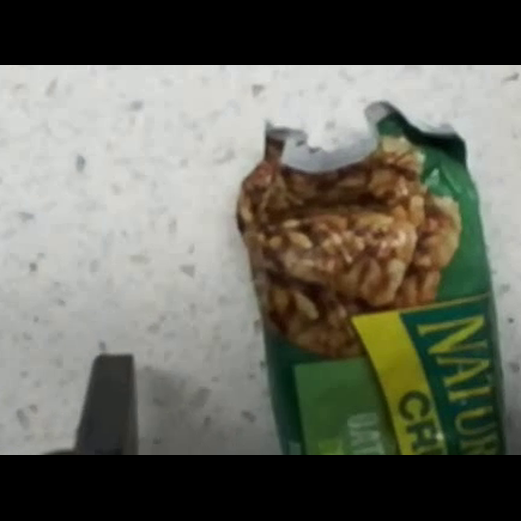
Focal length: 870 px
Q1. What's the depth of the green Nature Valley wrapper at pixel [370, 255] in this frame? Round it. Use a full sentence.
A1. The camera is separated from the green Nature Valley wrapper at pixel [370, 255] by 15 cm.

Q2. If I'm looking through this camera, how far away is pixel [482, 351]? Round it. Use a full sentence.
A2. Looking through the camera, pixel [482, 351] is about 15 cm away.

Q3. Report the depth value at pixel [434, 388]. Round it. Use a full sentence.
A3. The camera depth at pixel [434, 388] is 15 cm.

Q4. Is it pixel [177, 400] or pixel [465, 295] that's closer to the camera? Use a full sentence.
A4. Comparing pixel [177, 400] with pixel [465, 295], the nearer to the camera is pixel [465, 295].

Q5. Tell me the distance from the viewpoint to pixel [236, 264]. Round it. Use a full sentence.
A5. The camera sees pixel [236, 264] at a depth of 17 cm.

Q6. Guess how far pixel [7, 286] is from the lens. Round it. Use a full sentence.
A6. The range from the camera to pixel [7, 286] is 17 cm.

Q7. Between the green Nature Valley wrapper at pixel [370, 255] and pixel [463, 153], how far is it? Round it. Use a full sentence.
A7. The real-world distance between pixel [463, 153] and the green Nature Valley wrapper at pixel [370, 255] is approximately 3 cm.

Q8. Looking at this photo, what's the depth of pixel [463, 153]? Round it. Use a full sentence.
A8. The estimated depth of pixel [463, 153] from the camera is 16 cm.

